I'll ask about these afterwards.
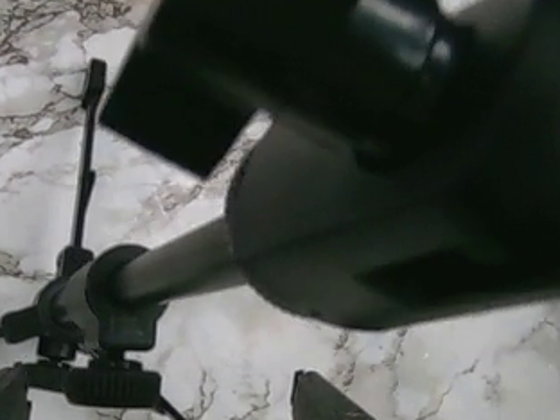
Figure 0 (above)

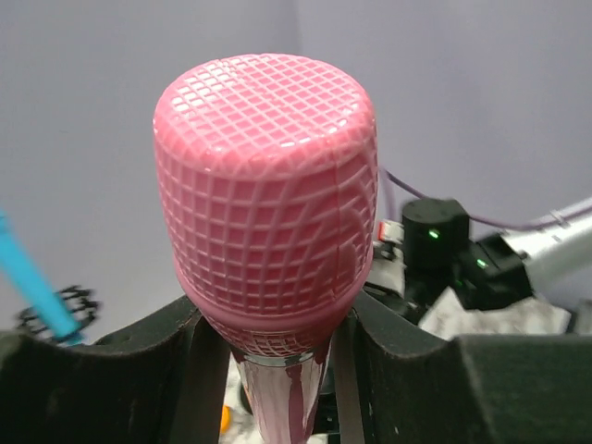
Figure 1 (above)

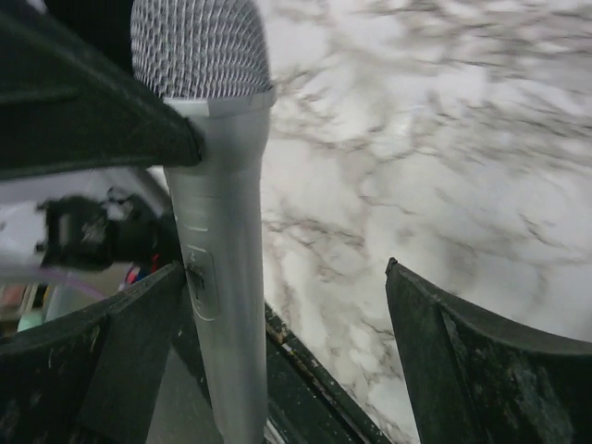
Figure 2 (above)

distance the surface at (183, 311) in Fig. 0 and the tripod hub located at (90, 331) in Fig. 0 approx. 16.3 centimeters
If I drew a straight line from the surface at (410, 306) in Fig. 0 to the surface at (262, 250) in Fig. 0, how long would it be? approx. 1.4 centimeters
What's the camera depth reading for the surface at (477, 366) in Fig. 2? approx. 7.4 centimeters
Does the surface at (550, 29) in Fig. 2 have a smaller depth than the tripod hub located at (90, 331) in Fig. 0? no
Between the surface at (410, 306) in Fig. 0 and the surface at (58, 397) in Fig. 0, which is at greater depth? the surface at (58, 397) in Fig. 0
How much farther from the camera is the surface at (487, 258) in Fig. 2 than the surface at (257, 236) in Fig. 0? 18.6 centimeters
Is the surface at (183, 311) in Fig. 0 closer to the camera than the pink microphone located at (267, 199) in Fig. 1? no
